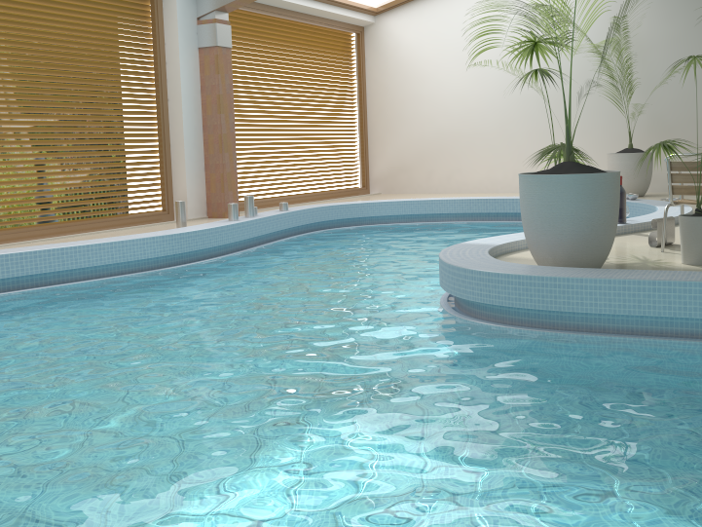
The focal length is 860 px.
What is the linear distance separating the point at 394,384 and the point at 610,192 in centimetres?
220

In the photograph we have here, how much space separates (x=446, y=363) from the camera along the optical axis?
442cm

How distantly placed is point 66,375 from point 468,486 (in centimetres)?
249

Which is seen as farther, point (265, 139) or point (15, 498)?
point (265, 139)

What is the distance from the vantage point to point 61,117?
9789 millimetres

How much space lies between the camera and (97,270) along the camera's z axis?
26.2ft

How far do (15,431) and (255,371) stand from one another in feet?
3.93

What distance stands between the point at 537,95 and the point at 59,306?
31.4 feet

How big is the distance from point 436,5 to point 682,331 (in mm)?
10984

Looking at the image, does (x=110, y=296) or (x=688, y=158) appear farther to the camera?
(x=688, y=158)

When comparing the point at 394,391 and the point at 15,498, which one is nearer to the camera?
the point at 15,498

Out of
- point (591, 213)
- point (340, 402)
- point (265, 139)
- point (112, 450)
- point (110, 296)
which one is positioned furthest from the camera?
point (265, 139)

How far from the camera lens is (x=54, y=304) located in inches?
263

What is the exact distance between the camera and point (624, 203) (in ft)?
25.5

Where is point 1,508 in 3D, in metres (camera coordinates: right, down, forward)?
(-1.12, 0.78, 2.85)

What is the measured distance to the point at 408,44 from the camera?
1497cm

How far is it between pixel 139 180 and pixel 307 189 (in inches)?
154

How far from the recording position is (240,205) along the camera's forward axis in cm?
1234

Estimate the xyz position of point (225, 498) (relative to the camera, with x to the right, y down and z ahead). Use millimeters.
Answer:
(-404, 756, 2843)

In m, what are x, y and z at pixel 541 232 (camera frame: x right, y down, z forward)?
(1.22, -0.20, 5.49)

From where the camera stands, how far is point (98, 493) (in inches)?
116

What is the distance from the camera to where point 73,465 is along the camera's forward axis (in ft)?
10.5

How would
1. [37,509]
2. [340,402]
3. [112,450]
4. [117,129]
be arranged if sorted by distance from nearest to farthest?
[37,509]
[112,450]
[340,402]
[117,129]
